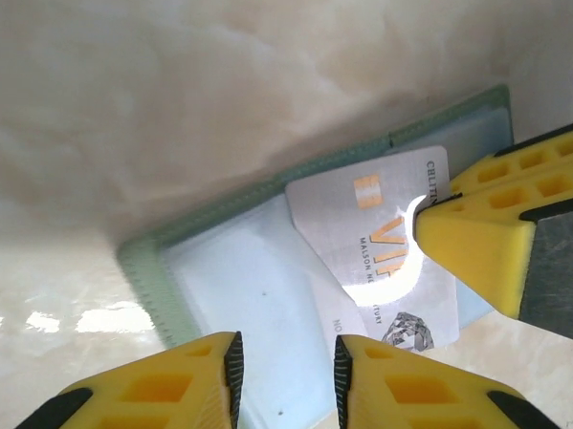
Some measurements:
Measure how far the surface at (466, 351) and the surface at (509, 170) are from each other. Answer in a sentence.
A straight line from the surface at (466, 351) to the surface at (509, 170) would be 112 mm long.

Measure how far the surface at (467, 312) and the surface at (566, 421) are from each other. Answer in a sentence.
A straight line from the surface at (467, 312) to the surface at (566, 421) would be 168 mm long.

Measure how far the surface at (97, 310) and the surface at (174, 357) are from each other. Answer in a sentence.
A straight line from the surface at (97, 310) to the surface at (174, 357) would be 62 mm long.

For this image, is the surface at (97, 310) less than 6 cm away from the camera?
no

